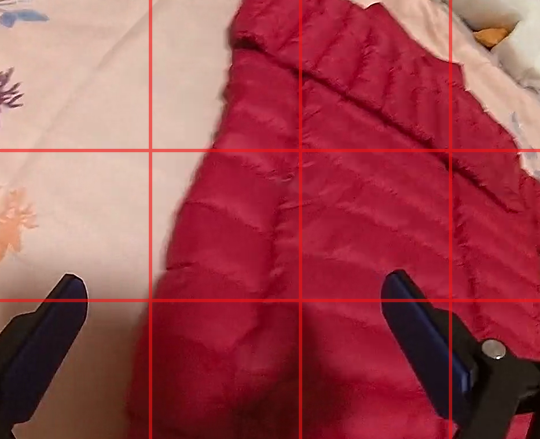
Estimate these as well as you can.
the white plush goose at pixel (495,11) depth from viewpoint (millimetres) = 640
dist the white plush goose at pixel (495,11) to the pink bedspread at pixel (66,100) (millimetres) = 933
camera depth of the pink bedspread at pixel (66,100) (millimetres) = 174
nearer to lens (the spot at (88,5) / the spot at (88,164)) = spot at (88,164)
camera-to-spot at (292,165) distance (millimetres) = 209
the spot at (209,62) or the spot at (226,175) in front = spot at (226,175)
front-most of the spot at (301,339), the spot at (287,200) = spot at (301,339)
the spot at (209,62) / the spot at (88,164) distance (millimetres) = 133
